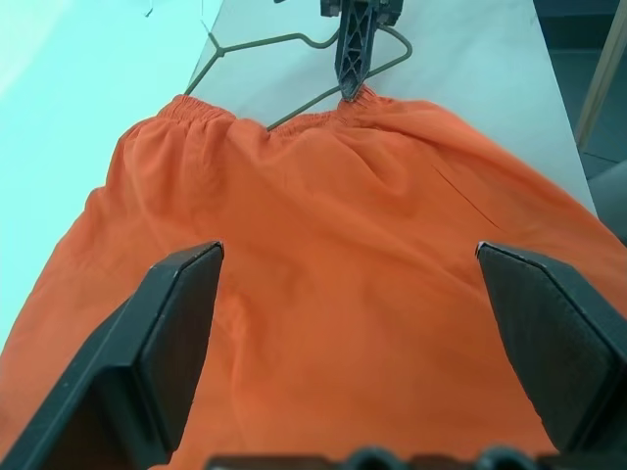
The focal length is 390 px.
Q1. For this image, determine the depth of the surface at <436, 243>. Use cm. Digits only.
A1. 23.1

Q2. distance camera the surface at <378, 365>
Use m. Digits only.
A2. 0.213

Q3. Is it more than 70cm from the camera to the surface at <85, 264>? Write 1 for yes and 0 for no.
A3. 0

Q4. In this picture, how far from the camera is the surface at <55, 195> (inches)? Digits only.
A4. 16.8

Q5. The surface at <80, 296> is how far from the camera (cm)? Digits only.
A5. 28.6

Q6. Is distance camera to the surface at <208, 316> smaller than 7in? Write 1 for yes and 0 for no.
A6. 1

